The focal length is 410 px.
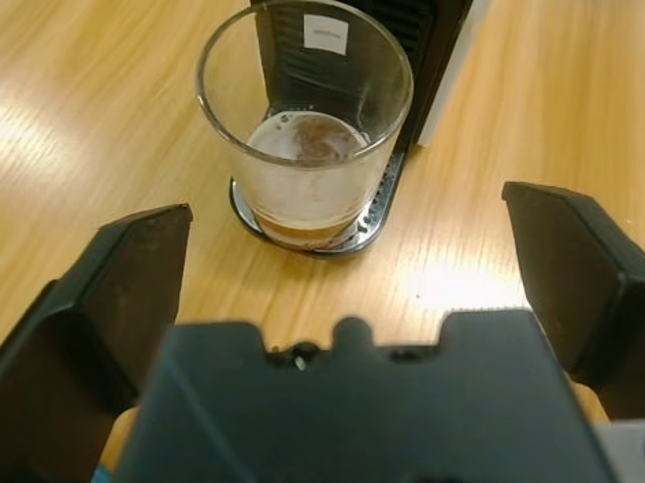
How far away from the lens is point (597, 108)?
0.274 metres

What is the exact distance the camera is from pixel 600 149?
26.1cm

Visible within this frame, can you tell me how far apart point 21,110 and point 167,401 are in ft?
0.932

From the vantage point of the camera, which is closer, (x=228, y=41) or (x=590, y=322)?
(x=590, y=322)

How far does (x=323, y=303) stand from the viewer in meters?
0.216

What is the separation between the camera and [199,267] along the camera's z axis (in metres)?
0.222

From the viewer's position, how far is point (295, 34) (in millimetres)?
161

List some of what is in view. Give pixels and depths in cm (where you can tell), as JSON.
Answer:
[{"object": "small clear glass tumbler", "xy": [306, 123]}, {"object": "little reddish-brown coffee", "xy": [303, 166], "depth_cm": 12.7}]

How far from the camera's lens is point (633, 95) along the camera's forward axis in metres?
0.280

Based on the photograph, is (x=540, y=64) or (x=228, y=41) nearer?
(x=228, y=41)

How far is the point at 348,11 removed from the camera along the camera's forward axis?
14.8cm

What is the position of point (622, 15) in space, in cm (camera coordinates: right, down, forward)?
(24.3, -18.3, 31.2)

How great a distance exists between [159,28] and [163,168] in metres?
0.117

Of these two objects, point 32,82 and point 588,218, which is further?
point 32,82

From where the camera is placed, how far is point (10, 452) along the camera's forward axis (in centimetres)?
6.4

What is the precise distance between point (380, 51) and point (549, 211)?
0.299ft

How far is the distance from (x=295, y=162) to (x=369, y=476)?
100mm

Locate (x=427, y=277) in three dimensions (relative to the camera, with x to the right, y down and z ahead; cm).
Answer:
(5.9, 2.0, 22.4)
